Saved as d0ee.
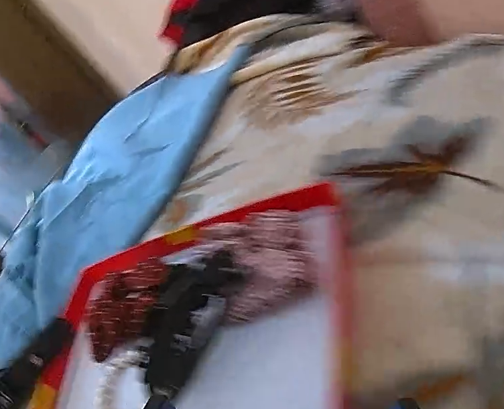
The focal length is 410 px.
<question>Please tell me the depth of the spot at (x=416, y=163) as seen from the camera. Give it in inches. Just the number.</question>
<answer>11</answer>
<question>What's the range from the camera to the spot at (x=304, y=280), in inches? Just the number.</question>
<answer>9</answer>
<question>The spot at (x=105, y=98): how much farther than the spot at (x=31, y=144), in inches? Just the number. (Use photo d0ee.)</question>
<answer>7</answer>
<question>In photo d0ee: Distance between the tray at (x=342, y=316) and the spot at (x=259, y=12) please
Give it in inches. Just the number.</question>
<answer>22</answer>
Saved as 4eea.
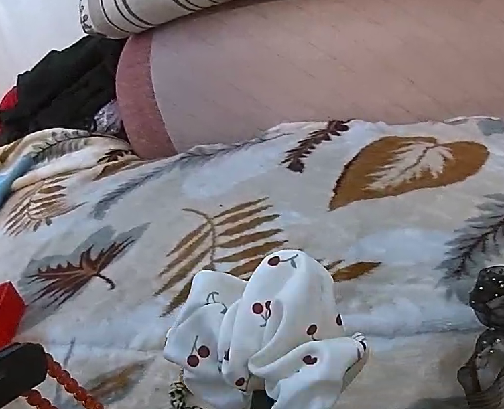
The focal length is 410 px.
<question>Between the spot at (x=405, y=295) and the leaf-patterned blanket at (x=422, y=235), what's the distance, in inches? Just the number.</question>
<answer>2</answer>
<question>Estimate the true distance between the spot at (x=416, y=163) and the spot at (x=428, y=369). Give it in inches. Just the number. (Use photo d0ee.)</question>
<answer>6</answer>
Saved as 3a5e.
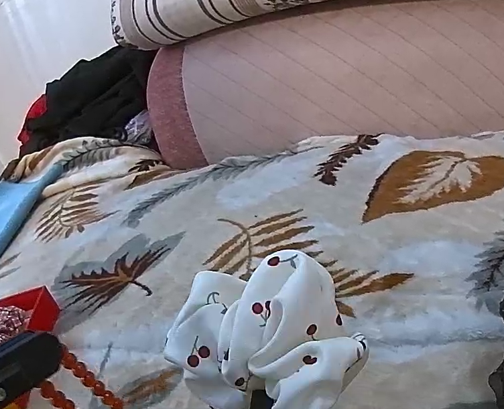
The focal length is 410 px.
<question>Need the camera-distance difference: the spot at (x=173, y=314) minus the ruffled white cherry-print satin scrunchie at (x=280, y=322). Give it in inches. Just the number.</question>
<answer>7</answer>
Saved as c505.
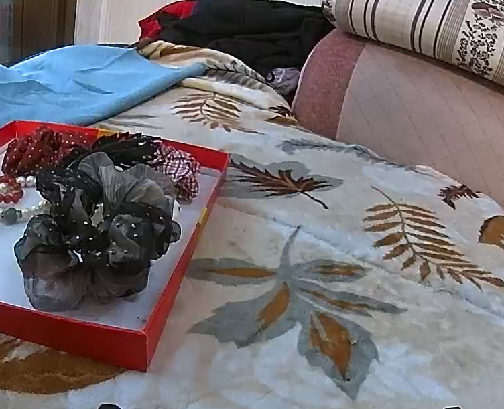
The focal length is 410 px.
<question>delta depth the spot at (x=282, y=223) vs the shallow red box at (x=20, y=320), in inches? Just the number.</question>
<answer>7</answer>
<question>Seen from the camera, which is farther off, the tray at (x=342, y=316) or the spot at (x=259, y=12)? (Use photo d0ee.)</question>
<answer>spot at (x=259, y=12)</answer>
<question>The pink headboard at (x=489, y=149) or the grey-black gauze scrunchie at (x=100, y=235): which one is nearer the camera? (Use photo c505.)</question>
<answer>grey-black gauze scrunchie</answer>
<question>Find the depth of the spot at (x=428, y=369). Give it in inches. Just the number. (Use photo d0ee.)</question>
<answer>7</answer>
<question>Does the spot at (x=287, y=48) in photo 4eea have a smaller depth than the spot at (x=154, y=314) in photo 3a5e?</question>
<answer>No</answer>
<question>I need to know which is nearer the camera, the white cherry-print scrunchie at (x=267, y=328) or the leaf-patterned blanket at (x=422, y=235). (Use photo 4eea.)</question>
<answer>white cherry-print scrunchie</answer>
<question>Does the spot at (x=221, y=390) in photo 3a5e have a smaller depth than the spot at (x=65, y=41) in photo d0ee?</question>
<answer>Yes</answer>
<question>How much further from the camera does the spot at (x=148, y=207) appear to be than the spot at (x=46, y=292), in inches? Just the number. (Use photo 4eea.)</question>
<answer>3</answer>
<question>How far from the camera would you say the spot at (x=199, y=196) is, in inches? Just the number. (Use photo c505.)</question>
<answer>15</answer>
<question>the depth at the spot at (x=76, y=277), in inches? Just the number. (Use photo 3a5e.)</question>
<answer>16</answer>
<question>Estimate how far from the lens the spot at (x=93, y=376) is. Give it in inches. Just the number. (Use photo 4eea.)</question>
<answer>9</answer>
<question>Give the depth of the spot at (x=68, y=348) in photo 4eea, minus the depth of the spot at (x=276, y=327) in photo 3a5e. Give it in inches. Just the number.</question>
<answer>6</answer>
